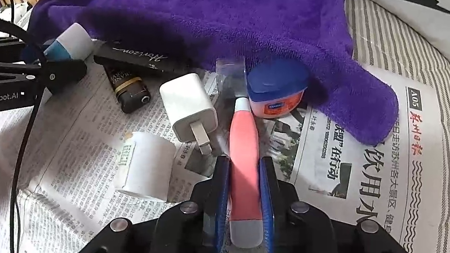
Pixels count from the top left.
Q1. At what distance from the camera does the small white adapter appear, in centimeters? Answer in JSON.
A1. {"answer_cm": 11.7}

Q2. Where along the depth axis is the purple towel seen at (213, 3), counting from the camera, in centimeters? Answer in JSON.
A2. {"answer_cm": 21.0}

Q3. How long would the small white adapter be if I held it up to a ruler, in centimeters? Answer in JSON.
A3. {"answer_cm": 4.7}

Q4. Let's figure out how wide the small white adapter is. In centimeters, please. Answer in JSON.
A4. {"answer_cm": 2.5}

